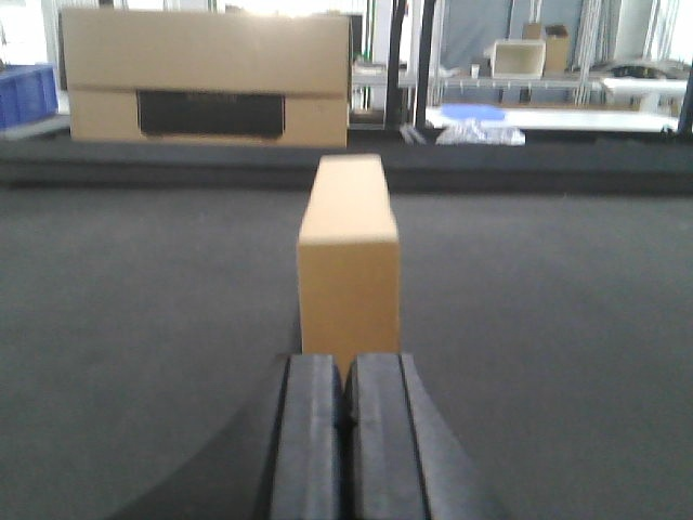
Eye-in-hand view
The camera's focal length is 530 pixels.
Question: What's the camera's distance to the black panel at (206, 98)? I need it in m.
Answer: I'd estimate 0.921 metres.

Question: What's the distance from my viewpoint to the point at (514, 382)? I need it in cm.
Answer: Close to 41.3 centimetres.

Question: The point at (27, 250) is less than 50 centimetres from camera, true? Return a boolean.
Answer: false

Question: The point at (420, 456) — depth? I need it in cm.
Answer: The camera is 9.2 centimetres from the point at (420, 456).

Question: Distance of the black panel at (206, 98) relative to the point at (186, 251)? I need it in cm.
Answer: 37.3 centimetres or so.

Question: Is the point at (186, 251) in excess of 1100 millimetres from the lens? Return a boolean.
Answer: false

